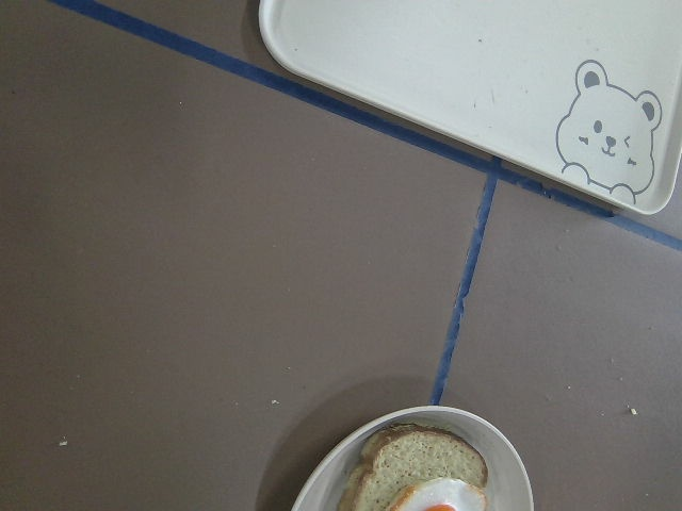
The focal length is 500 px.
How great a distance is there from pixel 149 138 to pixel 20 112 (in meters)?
0.068

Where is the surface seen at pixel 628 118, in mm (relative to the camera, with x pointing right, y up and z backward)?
(250, 122, -432)

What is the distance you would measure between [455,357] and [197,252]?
0.681 ft

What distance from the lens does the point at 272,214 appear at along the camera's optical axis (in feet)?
1.072

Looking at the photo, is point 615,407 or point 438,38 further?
point 615,407

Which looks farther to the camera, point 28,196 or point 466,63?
point 466,63

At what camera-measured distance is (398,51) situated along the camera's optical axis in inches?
13.83

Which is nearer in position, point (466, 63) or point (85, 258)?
point (85, 258)

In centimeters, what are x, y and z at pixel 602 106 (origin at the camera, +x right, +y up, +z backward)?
(22.2, 12.9, -42.0)

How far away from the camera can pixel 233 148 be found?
1.037 ft

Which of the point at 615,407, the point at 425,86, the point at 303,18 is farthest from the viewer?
the point at 615,407

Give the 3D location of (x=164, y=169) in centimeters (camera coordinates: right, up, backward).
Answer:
(-10.8, 5.4, -30.2)

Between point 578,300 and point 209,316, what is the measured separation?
0.305 metres

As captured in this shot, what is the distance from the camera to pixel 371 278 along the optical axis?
354 millimetres

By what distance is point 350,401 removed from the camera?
0.352 m

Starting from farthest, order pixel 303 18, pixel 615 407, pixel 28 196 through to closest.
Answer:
pixel 615 407 → pixel 303 18 → pixel 28 196

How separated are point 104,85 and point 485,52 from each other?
0.268 m

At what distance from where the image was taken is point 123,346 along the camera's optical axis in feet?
0.981

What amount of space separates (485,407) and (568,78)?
0.906 feet

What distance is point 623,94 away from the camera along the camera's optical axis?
428 millimetres

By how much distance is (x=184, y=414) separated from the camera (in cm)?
31.3

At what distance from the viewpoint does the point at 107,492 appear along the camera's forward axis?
0.299 m

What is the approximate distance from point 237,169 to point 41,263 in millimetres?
125
